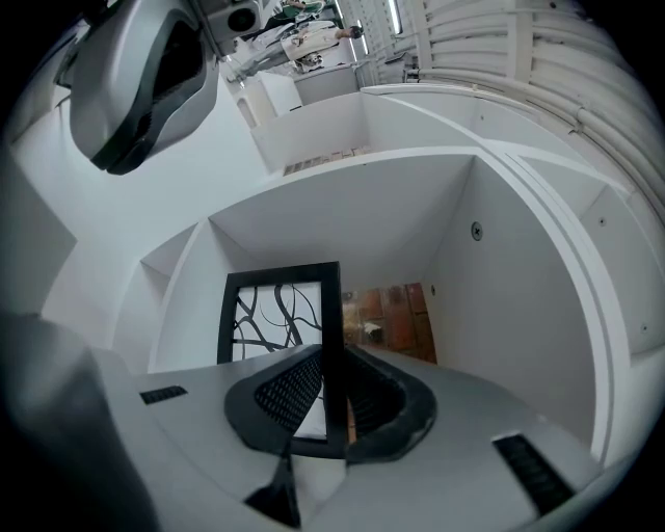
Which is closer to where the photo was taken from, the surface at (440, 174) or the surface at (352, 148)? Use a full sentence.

Comparing the surface at (440, 174) with the surface at (352, 148), the nearer to the camera is the surface at (440, 174).

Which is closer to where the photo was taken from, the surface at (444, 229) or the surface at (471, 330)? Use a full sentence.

Comparing the surface at (444, 229) with the surface at (471, 330), the nearer to the camera is the surface at (471, 330).

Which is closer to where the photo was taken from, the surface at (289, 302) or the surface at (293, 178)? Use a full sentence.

Comparing the surface at (289, 302) with the surface at (293, 178), the nearer to the camera is the surface at (293, 178).

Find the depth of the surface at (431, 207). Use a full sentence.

The surface at (431, 207) sits 0.119 meters from the camera.

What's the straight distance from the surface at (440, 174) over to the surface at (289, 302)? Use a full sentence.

distance from the surface at (440, 174) to the surface at (289, 302) is roughly 0.156 meters

